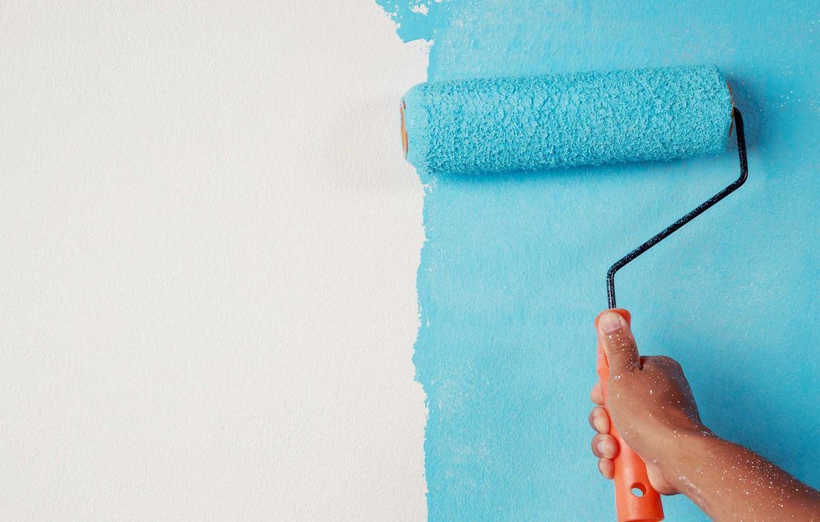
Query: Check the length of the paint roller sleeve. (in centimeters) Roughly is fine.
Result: 24 centimetres
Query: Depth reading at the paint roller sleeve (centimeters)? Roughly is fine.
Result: 63 centimetres
